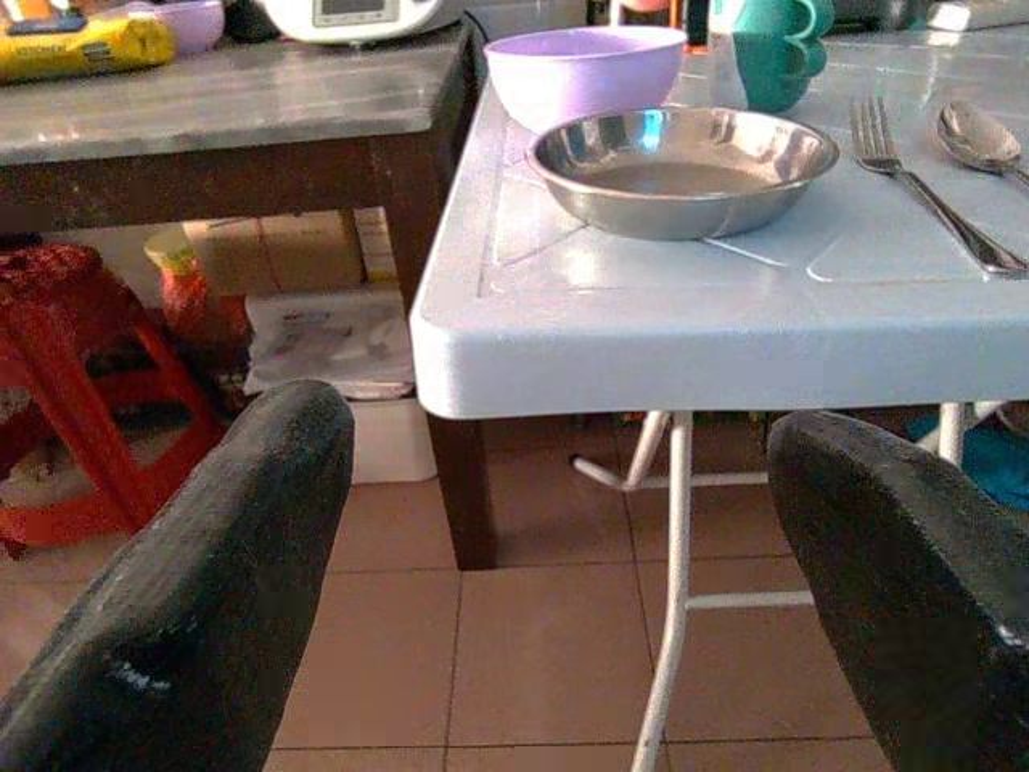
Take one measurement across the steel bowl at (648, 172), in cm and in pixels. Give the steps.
True size ≈ 13.5 cm
Edges: (537, 172), (824, 172)
Size in the image = 824 − 537 = 287 px
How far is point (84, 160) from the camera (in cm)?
62.3
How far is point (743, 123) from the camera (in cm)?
37.9
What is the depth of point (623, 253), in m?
0.31
